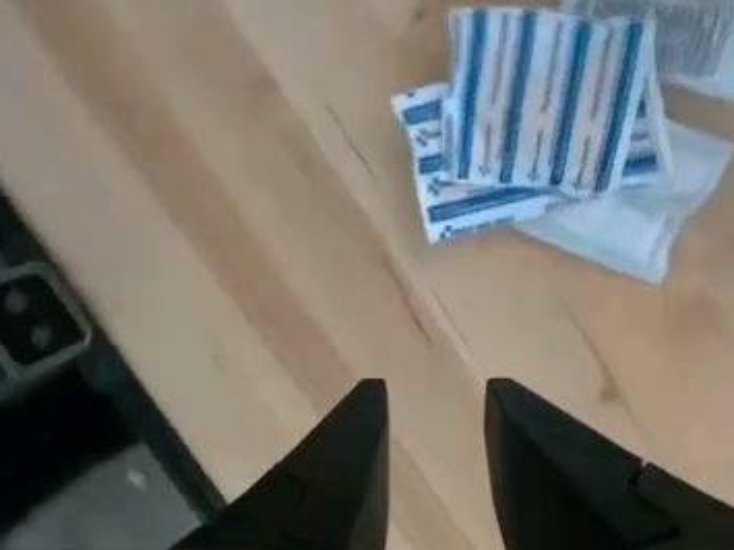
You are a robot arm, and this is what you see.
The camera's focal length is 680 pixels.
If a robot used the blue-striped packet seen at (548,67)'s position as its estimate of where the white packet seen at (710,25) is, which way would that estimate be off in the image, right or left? left
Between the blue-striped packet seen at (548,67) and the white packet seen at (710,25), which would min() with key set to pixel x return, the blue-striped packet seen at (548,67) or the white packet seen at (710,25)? the blue-striped packet
